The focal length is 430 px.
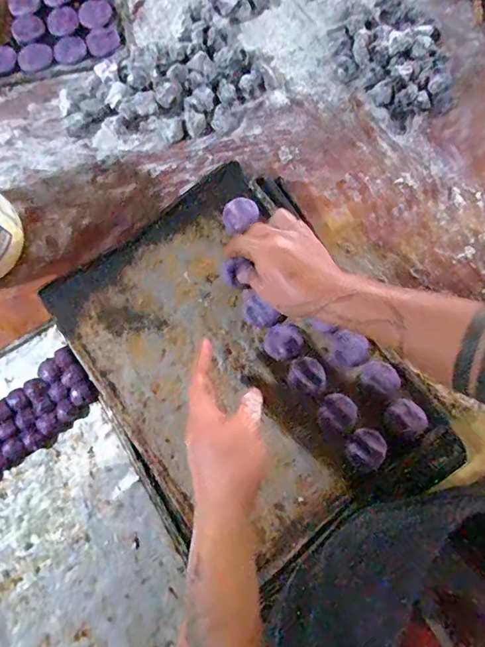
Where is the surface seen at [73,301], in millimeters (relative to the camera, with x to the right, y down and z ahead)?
(-218, -28, 552)

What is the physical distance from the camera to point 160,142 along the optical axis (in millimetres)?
648

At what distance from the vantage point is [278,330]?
21.39 inches

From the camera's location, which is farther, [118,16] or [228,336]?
[118,16]

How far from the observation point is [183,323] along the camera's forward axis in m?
0.548

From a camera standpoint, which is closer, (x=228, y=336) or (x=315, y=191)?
(x=228, y=336)

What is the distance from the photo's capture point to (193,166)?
634mm

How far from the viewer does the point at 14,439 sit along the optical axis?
0.541 metres

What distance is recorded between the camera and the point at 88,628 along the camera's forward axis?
19.43 inches

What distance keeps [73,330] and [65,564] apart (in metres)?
0.282

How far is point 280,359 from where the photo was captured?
1.773 ft

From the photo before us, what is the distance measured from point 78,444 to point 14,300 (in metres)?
0.223

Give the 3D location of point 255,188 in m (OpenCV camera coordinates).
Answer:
(0.018, -0.186, 0.587)

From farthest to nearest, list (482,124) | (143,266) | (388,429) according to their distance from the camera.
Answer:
1. (482,124)
2. (143,266)
3. (388,429)

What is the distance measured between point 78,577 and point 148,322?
31.5 cm

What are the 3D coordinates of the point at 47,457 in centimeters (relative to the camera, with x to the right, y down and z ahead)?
(-24.8, 17.0, 54.3)

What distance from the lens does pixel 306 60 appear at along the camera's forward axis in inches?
26.74

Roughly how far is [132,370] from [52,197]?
0.973 ft

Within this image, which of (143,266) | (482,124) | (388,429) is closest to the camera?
(388,429)

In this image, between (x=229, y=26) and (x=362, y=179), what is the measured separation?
1.085 feet

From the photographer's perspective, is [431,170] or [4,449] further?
[431,170]

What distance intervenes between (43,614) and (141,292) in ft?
1.309

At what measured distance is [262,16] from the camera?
69.4 centimetres
